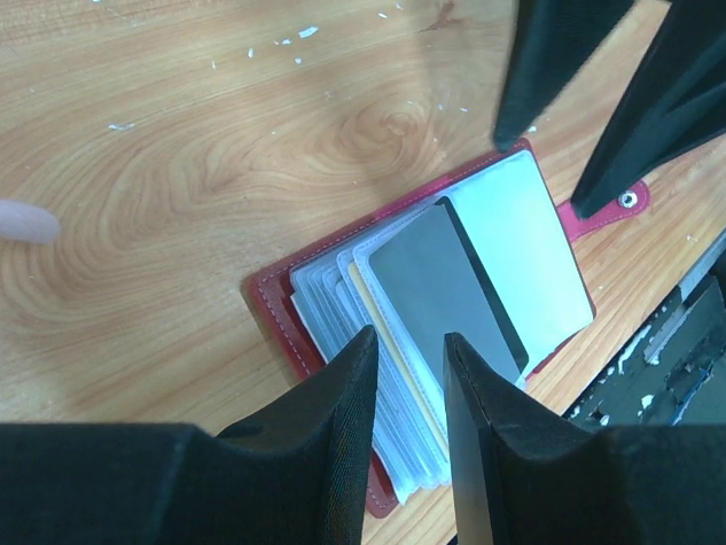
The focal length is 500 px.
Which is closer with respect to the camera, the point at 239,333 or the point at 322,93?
the point at 239,333

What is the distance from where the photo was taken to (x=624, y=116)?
0.135 m

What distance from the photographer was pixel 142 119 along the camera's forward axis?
16.4 centimetres

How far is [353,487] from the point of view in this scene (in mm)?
94

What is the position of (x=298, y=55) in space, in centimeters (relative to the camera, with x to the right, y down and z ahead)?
(-2.4, -8.2, 19.2)

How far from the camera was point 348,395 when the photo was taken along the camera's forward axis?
0.095 meters

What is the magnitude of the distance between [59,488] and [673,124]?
167mm

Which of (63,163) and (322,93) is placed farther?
(322,93)

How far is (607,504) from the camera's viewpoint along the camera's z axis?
3.2cm

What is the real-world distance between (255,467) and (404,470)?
151mm

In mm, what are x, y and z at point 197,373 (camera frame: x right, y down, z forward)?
(-53, 33, 165)

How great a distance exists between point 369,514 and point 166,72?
0.569 feet

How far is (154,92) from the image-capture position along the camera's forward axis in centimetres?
16.6

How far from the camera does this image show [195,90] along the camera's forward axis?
172 mm

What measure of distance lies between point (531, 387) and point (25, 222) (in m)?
0.210

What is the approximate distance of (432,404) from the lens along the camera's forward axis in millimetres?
178

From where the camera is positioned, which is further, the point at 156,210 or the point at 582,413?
the point at 582,413

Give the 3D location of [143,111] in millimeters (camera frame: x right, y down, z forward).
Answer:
(-69, -51, 164)

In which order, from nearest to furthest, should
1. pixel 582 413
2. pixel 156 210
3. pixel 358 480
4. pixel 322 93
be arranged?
pixel 358 480 → pixel 156 210 → pixel 322 93 → pixel 582 413

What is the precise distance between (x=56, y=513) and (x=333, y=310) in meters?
0.138

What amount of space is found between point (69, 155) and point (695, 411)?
365 mm

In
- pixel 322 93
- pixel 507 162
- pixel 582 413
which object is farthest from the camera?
pixel 582 413

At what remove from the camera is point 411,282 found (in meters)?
0.182
